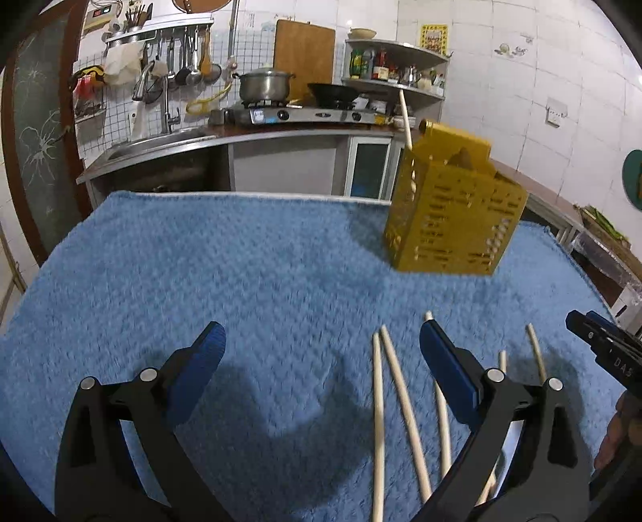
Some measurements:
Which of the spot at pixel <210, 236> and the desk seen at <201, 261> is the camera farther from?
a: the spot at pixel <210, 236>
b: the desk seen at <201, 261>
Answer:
a
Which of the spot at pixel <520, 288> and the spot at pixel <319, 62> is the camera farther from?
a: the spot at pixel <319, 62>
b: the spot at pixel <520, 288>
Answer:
a
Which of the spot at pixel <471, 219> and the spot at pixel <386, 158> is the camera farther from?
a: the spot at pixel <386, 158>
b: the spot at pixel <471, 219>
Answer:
a
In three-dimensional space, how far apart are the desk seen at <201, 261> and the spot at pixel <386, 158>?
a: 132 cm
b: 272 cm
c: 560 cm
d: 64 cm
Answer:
a
